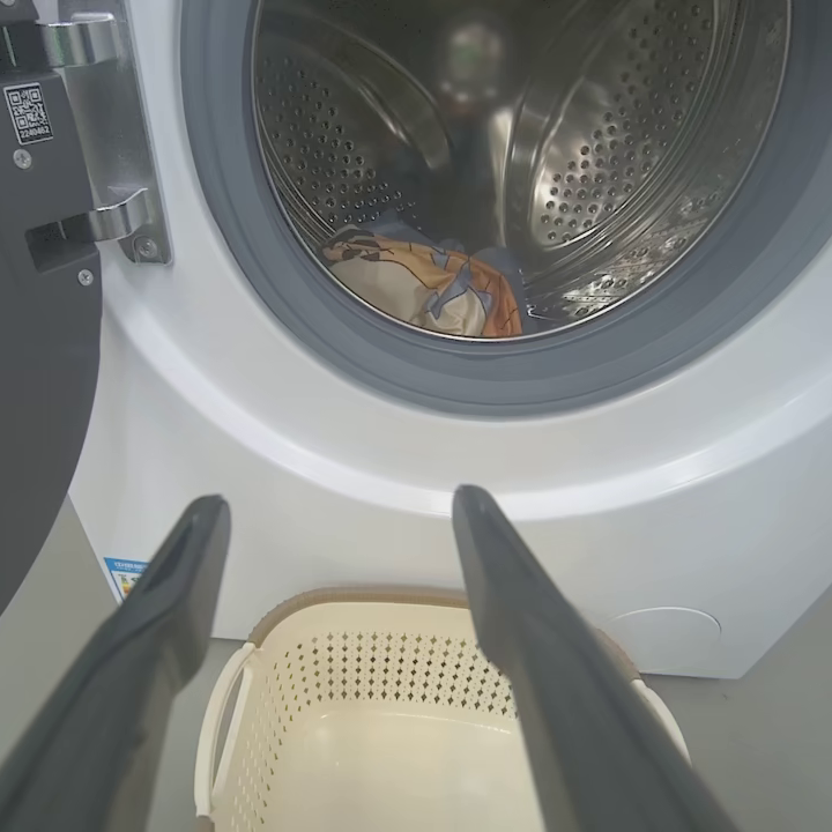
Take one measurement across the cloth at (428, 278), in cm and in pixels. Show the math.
True span ≈ 18.9 cm
Edge pixels: (324, 246), (521, 307)
Span in the image = √((521 − 324)² + (307 − 246)²) = 206 px
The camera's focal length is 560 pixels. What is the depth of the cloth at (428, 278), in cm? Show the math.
Depth = focal length × true span / span in the image = 560 × 18.9 / 206 = 51.4 cm
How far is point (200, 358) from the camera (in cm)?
35.4
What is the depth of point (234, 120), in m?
0.269
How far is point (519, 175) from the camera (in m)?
0.603
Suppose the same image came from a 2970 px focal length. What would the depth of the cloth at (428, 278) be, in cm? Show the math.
Depth = focal length × true span / span in the image = 2970 × 18.9 / 206 = 272.5 cm
